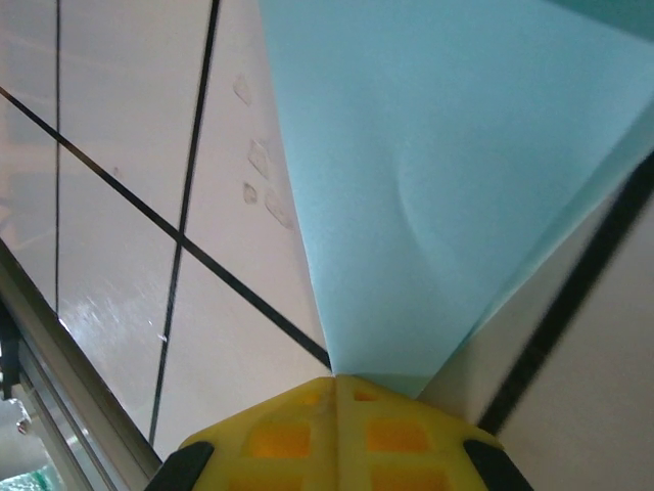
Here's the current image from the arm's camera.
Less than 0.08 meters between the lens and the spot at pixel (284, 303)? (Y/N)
N
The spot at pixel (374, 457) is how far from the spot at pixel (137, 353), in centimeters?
approx. 13.3 centimeters
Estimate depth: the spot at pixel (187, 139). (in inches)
approx. 4.6 inches
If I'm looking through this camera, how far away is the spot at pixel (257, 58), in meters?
approx. 0.095 meters
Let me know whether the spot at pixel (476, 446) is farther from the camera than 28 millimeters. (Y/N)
Y
